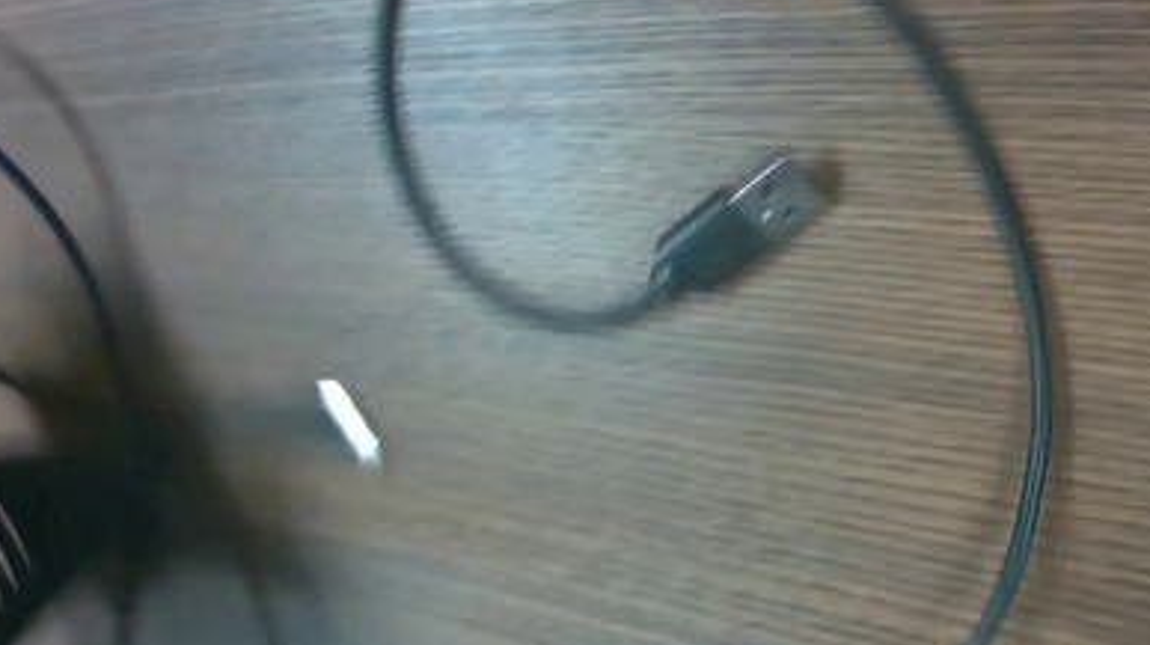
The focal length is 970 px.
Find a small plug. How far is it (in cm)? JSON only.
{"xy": [738, 227], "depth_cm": 18.4}
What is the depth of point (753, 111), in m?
0.18
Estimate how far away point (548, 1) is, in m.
0.19
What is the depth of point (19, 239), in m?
0.27
